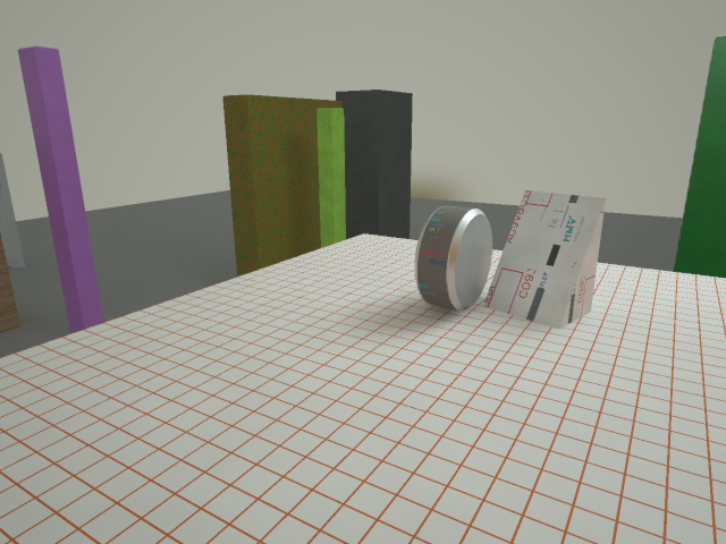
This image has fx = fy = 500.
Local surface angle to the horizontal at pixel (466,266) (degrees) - 90 deg
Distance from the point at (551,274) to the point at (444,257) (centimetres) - 9.2 centimeters
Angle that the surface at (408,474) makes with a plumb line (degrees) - 90 deg
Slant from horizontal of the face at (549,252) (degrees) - 60 deg
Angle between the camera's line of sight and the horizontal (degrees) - 16 deg
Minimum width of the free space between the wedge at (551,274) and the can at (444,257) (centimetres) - 0.5 centimeters
